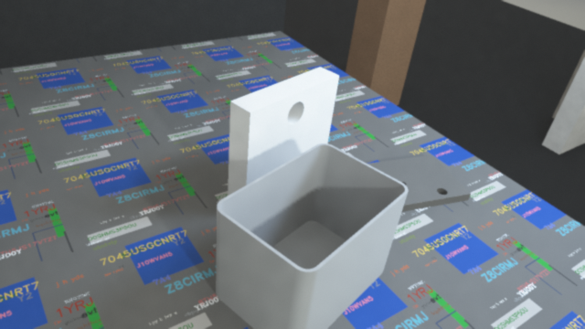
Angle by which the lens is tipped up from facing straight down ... 55 degrees
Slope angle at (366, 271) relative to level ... 90 degrees
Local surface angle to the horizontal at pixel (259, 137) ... 90 degrees
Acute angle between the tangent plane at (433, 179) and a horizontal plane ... 0 degrees
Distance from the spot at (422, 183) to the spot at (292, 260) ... 31 centimeters
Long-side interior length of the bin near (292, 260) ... 21 centimeters
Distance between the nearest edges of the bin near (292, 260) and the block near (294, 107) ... 8 centimeters
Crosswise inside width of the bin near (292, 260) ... 14 centimeters
